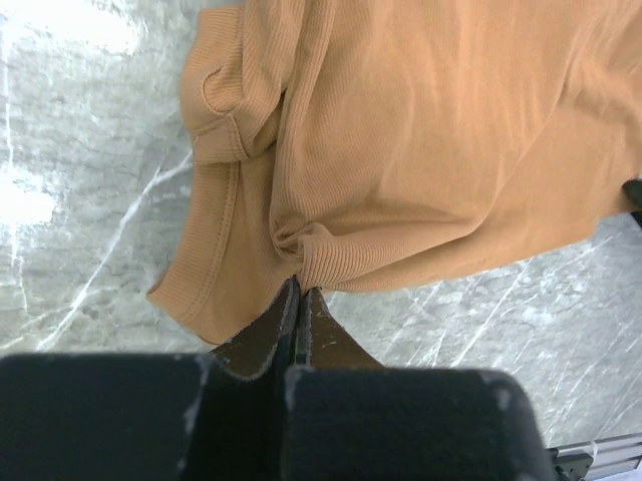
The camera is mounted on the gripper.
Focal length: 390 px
What's the range from the camera to point (x=636, y=305)? Tell me briefly.
The picture puts point (x=636, y=305) at a depth of 0.457 meters.

What's the range from the camera to point (x=345, y=150)? Tell me briefly.
The picture puts point (x=345, y=150) at a depth of 0.203 meters.

What's the range from the camera to point (x=63, y=17)? Tell me briefly.
The picture puts point (x=63, y=17) at a depth of 0.157 meters.

